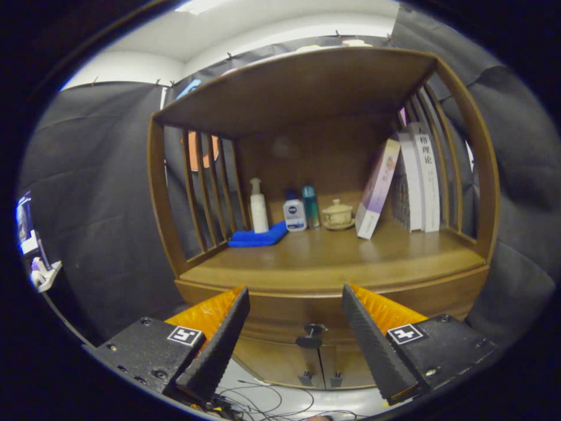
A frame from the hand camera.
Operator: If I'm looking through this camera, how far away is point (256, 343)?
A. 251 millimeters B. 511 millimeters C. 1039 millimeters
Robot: A.
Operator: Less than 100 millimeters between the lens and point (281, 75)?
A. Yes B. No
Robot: B.
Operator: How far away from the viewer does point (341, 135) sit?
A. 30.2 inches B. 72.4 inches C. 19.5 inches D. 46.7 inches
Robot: C.
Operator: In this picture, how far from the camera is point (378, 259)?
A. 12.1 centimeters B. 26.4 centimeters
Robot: B.
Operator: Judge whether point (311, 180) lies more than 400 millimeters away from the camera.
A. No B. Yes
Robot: B.
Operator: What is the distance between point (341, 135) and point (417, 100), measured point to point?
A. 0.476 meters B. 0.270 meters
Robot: B.
